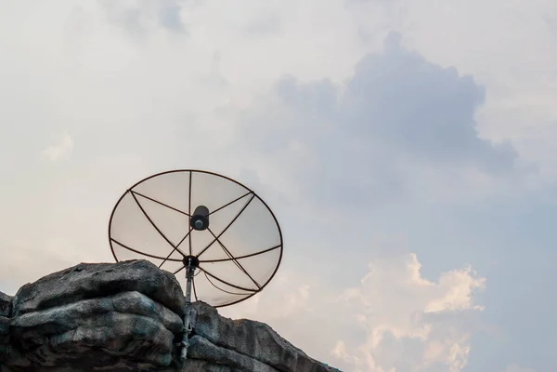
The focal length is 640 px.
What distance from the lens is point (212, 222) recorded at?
12.1 m

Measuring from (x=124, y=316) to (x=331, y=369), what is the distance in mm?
5617

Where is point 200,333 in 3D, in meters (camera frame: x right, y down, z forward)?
(-1.19, 2.26, 9.78)

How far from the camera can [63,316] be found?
28.4 feet

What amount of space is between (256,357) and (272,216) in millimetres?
2810

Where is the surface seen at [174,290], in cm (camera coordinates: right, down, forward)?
(-148, 148, 907)

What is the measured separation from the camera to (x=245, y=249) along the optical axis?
12.2 m

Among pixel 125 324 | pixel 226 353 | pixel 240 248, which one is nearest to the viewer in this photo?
pixel 125 324

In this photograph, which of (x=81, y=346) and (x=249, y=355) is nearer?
(x=81, y=346)

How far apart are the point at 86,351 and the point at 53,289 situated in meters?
1.06

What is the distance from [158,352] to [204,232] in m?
3.38

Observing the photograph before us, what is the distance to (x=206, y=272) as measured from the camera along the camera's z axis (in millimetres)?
11984

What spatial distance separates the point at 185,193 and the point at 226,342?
3.17m

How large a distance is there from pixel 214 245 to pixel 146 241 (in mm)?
1373

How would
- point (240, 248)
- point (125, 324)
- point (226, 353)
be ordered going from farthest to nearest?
point (240, 248) > point (226, 353) > point (125, 324)

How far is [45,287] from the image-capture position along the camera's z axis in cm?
933

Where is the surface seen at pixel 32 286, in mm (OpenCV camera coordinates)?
(-3676, 1502, 9516)

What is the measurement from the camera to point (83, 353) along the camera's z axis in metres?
8.86

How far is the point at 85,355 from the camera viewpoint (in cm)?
893

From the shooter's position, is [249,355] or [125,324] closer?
[125,324]

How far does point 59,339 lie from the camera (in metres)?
8.72

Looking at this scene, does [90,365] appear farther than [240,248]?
No

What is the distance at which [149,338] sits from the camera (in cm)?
852
